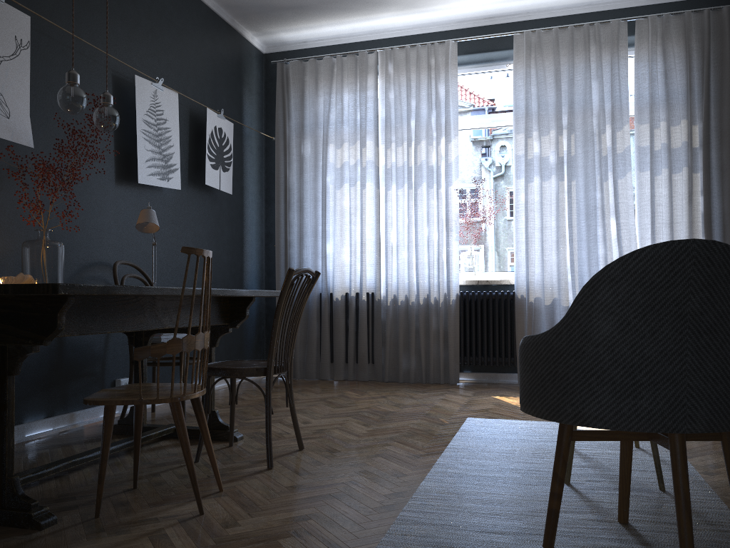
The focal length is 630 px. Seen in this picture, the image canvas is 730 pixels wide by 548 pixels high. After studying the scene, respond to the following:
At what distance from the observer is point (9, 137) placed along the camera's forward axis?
9.56ft

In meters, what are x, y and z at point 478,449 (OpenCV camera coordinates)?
(0.51, 0.74, 2.84)

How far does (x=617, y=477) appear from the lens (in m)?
2.37

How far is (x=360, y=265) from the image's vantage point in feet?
17.4

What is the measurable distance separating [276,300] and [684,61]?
369 cm

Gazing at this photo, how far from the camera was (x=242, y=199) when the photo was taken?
5376 millimetres

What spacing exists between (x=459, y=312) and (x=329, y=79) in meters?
2.27

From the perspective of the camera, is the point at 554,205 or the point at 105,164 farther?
the point at 554,205

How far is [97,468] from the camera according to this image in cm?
256

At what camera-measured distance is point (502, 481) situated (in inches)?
91.5

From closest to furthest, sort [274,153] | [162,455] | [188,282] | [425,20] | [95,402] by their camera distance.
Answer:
[95,402]
[162,455]
[188,282]
[425,20]
[274,153]

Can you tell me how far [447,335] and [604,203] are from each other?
1559 mm

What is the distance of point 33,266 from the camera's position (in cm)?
285

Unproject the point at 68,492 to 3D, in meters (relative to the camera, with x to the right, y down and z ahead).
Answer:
(-1.05, 0.74, 2.24)

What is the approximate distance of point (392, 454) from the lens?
276 centimetres

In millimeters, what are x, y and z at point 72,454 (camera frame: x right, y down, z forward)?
(-1294, 754, 2794)

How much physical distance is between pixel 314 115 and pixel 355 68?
533mm

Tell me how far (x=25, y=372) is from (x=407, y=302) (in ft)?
9.56

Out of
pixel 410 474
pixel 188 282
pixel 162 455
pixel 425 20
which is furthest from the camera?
pixel 425 20

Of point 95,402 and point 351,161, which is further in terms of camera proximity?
point 351,161

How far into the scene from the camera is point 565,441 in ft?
5.58

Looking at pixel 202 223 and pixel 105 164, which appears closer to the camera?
pixel 105 164

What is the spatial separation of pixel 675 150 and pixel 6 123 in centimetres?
428
